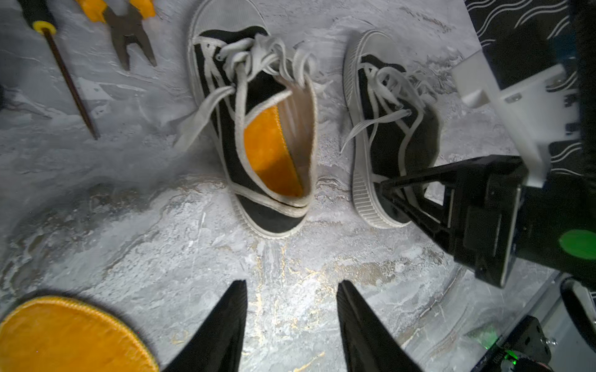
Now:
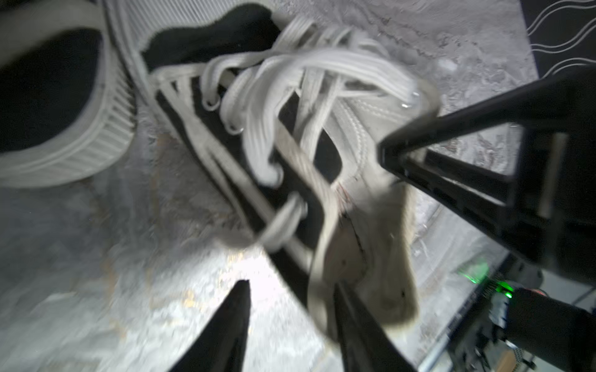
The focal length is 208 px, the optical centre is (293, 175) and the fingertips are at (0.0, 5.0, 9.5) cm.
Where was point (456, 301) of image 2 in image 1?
[469, 361]
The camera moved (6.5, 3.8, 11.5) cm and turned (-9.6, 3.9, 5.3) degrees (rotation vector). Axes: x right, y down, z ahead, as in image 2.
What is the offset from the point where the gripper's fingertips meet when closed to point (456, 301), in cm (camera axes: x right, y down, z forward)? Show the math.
Same point in image 1: (469, 361)
Lens distortion: small, but non-square pixels can throw off triangulation
Estimated depth ~ 23.7 cm
Right of the camera ~ 18.7 cm
Down from the camera ~ 13.4 cm
From the fingertips = (right, down, depth) - fingertips = (18.7, 13.4, 23.7) - (0.0, 5.0, 9.5) = (18.7, 8.4, 14.2) cm
Between the fingers? no
